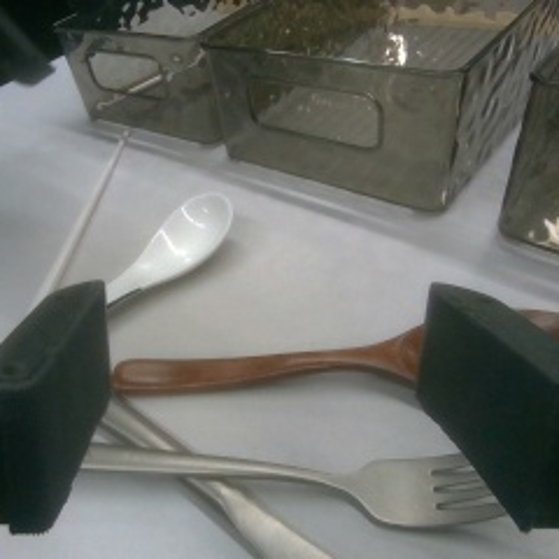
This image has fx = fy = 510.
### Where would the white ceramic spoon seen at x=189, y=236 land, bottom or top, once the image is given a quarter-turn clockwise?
Top.

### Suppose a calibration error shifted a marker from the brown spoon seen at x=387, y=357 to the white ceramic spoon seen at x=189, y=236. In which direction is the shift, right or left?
Left.

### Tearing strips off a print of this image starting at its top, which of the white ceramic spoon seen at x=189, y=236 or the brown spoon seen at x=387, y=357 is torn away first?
The white ceramic spoon.

